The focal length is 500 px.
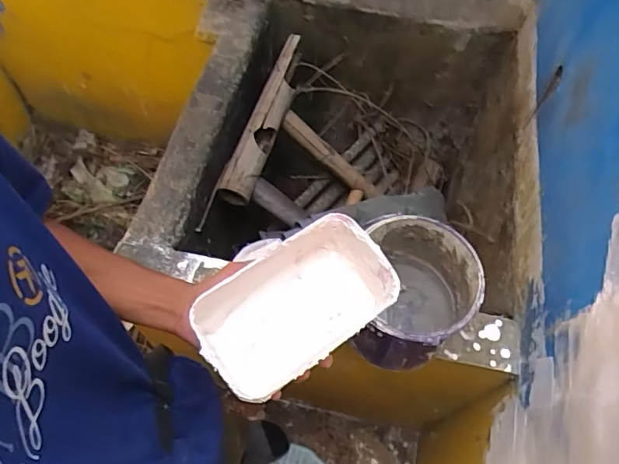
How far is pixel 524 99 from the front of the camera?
1.031 metres

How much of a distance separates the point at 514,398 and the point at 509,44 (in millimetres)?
856

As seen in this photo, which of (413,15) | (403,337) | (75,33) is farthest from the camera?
(75,33)

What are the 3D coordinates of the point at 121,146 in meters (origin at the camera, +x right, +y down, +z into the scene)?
(-0.751, -0.340, 1.979)

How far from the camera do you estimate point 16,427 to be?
0.969ft

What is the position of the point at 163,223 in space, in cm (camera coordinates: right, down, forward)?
(-27.5, -1.7, 93.3)

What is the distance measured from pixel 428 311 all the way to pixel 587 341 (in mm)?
249

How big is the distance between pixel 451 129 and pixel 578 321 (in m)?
1.012

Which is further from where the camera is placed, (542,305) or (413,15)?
(413,15)

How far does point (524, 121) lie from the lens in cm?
105.5

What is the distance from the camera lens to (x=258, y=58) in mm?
1321

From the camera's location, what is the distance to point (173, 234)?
929 mm

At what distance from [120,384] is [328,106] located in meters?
1.209

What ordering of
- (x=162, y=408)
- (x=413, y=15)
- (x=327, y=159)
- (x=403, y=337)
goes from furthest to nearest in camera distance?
(x=327, y=159), (x=413, y=15), (x=403, y=337), (x=162, y=408)

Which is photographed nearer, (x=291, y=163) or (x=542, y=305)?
(x=542, y=305)

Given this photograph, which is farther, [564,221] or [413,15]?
[413,15]

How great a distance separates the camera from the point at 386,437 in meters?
1.398

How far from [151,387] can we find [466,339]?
52.4 cm

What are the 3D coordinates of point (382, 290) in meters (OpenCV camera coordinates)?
(0.075, 0.060, 0.511)

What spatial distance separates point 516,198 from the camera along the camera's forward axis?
971 mm

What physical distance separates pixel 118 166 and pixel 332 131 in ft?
2.794

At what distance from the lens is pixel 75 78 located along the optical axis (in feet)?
5.613

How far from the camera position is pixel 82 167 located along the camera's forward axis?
6.174 feet
